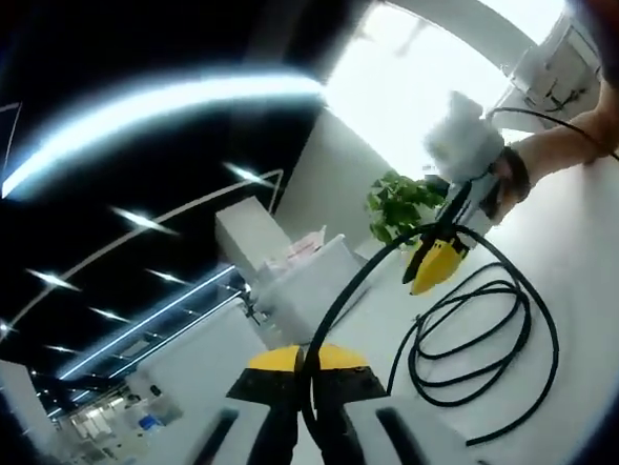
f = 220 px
Of the point at (287, 314) and the point at (410, 64), which has the smaller depth?

point at (287, 314)

Of the point at (238, 143) and the point at (179, 288), which has the smaller depth?

point at (238, 143)

Of the point at (349, 365) and the point at (211, 340), which has the smaller depth?

point at (349, 365)

what depth is the point at (290, 247) at
(Unit: cm) Number only.

83.8

Estimate, in the real 3D scene, the distance from the point at (179, 288) to the point at (211, 340). (Unit: cm) Number only.

449.4

Between the point at (287, 314) and the point at (238, 143), what's the distance in cm? Number only.

251.0

